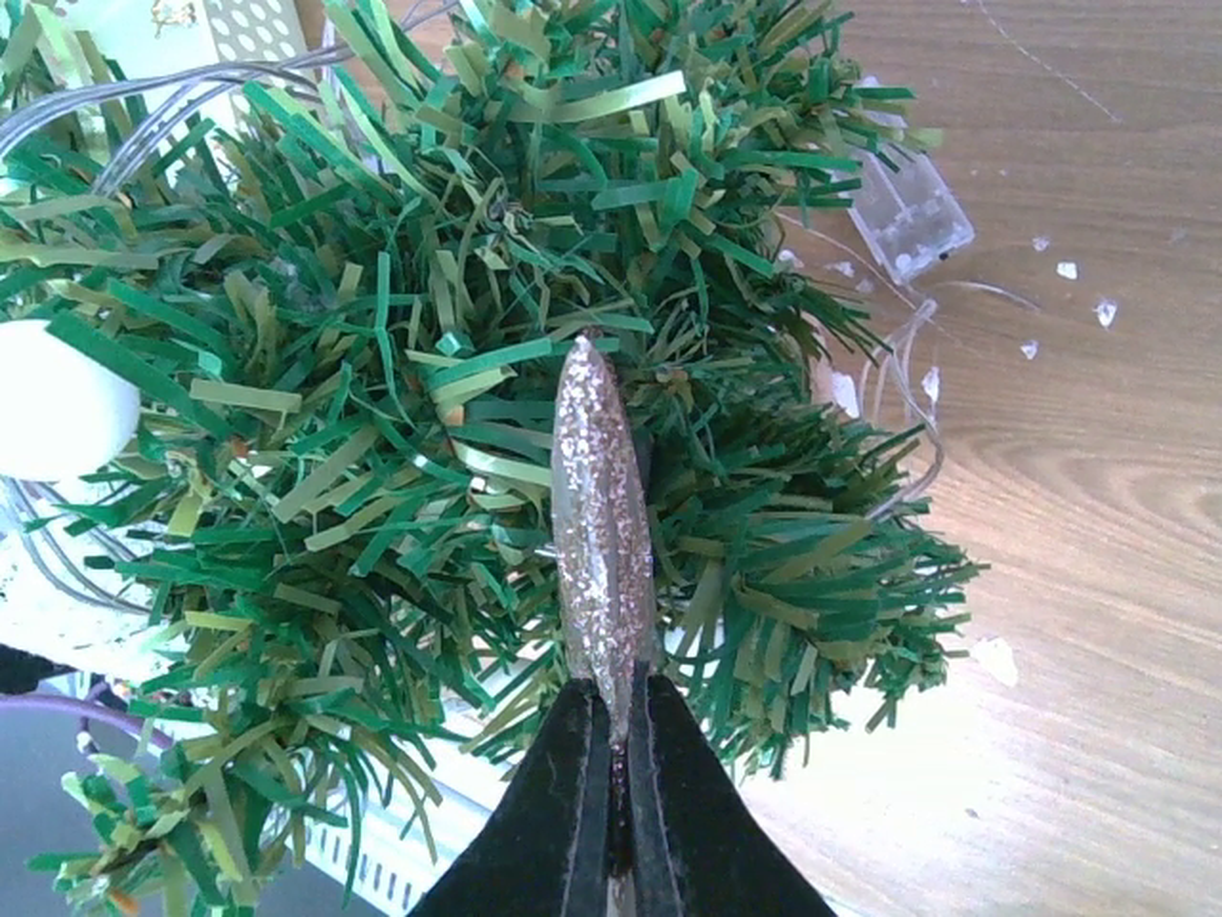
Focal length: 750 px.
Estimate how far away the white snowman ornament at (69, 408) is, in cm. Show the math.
Physical size ≈ 1.3 cm
Opposite edges: (69, 346), (69, 476)
Size in pixels = 476 − 346 = 130 px
Distance from the camera = focal length × physical size ÷ size in pixels = 750 × 1.3 ÷ 130 = 7.5 cm
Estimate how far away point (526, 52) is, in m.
0.081
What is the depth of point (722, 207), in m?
0.111
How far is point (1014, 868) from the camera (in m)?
0.284
